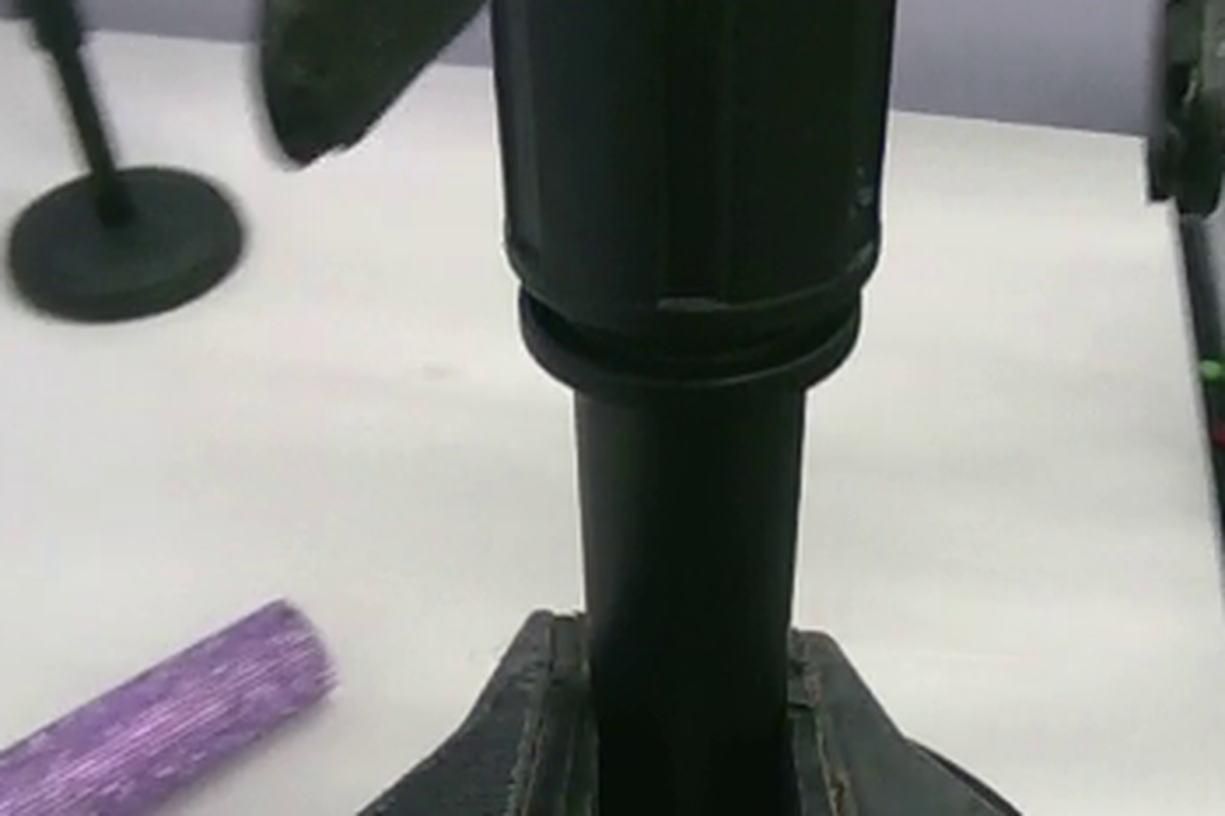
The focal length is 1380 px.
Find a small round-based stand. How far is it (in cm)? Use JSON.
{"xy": [124, 253], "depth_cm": 62.8}
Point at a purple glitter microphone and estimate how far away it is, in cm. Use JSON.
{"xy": [61, 793], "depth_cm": 40.9}
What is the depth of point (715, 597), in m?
0.104
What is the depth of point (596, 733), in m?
0.118
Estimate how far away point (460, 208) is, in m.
0.685
